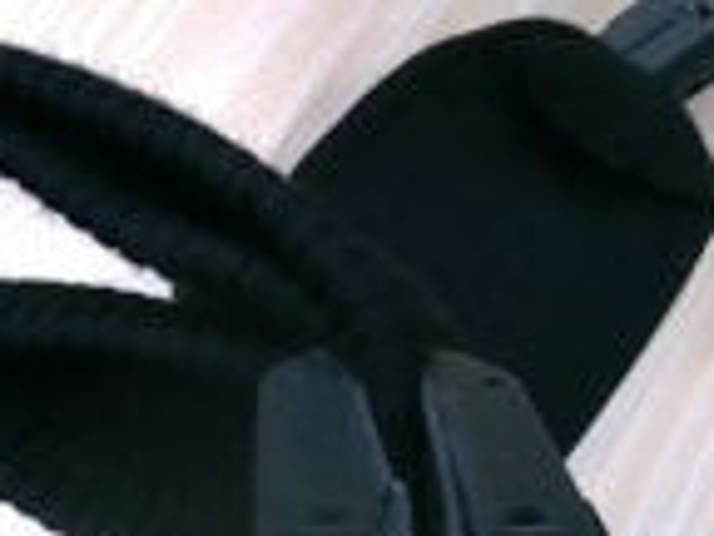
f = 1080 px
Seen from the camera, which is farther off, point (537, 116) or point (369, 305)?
point (537, 116)

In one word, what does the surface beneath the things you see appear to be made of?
Wood

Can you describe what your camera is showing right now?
Dark gripper fingers are closed around a ribbed black fabric item, with a smooth black rounded object behind it and part of another dark mechanical piece at the top right, over a pale, wood-grained surface.

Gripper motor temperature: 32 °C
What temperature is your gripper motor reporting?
32 °C

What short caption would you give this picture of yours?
A gripper pinching black ribbed fabric above a light wood-look surface.

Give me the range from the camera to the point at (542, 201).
25.8 centimetres

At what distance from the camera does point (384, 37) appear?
28.7 centimetres

